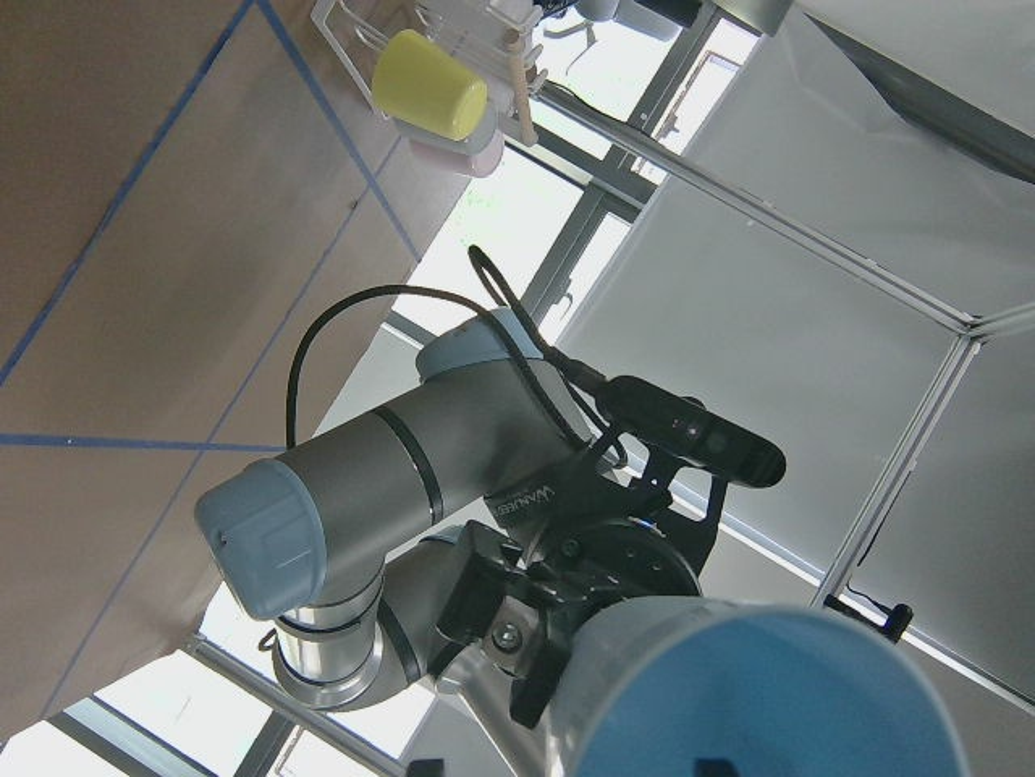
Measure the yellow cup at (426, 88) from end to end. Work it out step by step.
Real size ≈ 10.2 cm
Endpoints: (378, 57), (478, 123)
Size in the image = √((478 − 378)² + (123 − 57)²) = 120 px
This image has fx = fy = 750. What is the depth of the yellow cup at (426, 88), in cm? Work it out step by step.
Depth = focal length × real size / size in the image = 750 × 10.2 / 120 = 63.7 cm
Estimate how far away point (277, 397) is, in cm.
108.2
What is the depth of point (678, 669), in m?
0.219
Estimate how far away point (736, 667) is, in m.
0.220
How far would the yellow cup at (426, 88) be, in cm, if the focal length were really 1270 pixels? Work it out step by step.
Depth = focal length × real size / size in the image = 1270 × 10.2 / 120 = 108.0 cm
